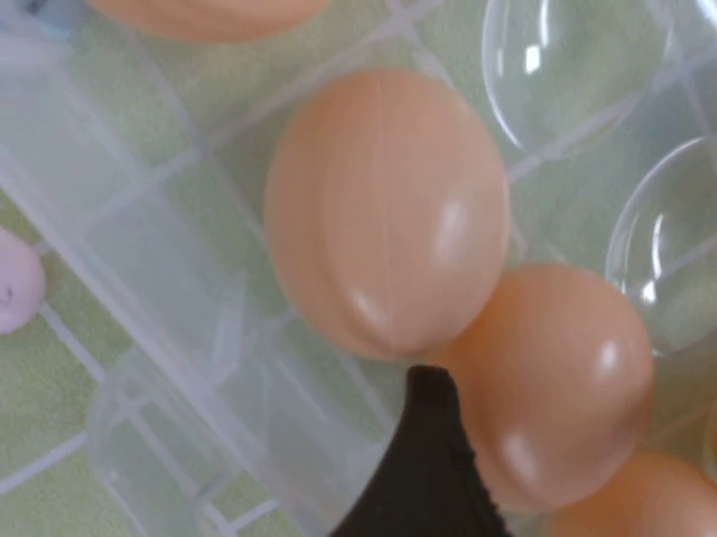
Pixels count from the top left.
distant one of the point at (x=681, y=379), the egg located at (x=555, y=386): The point at (x=681, y=379)
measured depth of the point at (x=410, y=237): 10.7cm
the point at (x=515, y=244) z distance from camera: 15.6cm
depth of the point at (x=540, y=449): 11.9cm
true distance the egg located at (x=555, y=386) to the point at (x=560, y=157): 5.8cm
